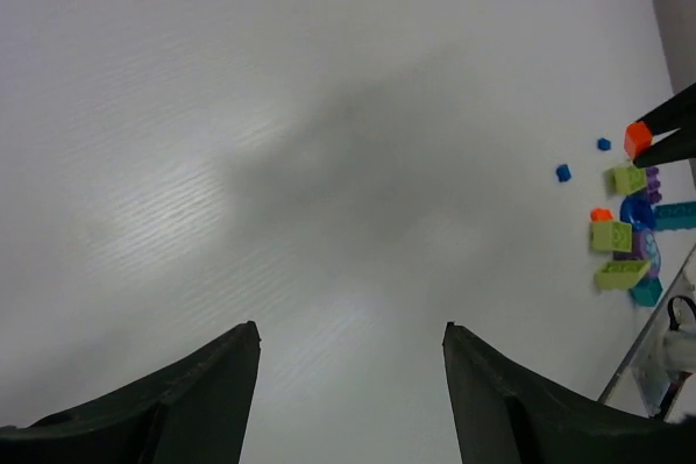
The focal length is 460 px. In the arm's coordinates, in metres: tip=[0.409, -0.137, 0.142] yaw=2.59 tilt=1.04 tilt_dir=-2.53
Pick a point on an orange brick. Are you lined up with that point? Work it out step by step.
Orange brick: at (638, 138)
Going straight down, the gripper lands at: (226, 321)
Error right in the image ≈ 0.151 m
Error up in the image ≈ 0.088 m
Image right, in the arm's axes = (cos(yaw), sin(yaw)) = (cos(2.59), sin(2.59)) = (-0.852, 0.524)
Image up, in the arm's axes = (-sin(yaw), cos(yaw)) = (-0.524, -0.852)
Move = error right × image right + error up × image up = 0.151 × (-0.852, 0.524) + 0.088 × (-0.524, -0.852) = (-0.175, 0.004) m
Target = tip + move = (0.409, -0.137) + (-0.175, 0.004) = (0.234, -0.133) m
Length of the move = √((-0.175)² + 0.004²) = 0.175 m
Lined up (within 0.02 m)? 0.175 ≥ 0.02, so no
